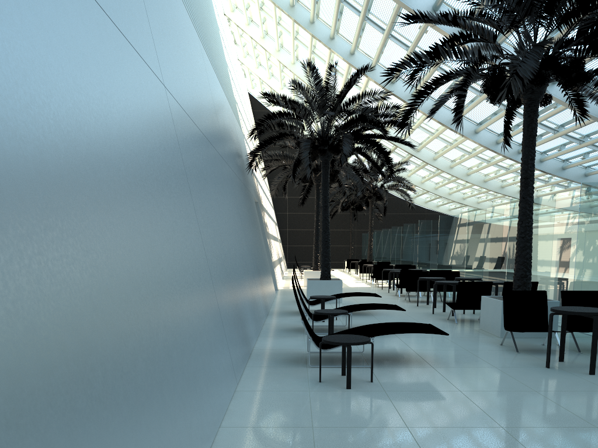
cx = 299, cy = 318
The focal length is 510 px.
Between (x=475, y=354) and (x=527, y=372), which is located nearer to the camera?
(x=527, y=372)

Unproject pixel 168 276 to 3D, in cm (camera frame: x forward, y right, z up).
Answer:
(379, -97, 31)

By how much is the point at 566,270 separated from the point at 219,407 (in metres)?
8.19

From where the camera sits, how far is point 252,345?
7.84 meters

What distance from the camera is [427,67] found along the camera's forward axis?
892 centimetres

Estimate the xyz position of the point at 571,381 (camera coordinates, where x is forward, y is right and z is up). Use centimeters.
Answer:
(596, 319, -73)

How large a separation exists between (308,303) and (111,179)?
8826 millimetres

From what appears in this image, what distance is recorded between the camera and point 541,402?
5118 millimetres

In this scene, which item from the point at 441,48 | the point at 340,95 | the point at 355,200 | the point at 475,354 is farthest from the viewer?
the point at 355,200

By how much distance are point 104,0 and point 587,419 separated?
207 inches

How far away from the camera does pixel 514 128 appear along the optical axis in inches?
741

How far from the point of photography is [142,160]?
3.79 m

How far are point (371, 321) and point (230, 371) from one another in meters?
5.78

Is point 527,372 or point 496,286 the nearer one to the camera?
point 527,372

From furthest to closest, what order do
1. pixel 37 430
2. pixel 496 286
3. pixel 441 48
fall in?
1. pixel 496 286
2. pixel 441 48
3. pixel 37 430

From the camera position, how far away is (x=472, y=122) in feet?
66.1

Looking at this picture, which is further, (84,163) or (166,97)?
(166,97)

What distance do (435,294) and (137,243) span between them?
11073 mm

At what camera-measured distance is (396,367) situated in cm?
665

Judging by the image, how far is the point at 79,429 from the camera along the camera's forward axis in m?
1.97

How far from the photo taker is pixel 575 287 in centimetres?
875

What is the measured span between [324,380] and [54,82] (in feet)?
14.0

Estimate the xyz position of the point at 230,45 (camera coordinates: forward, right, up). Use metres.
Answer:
(24.45, -3.29, 13.14)
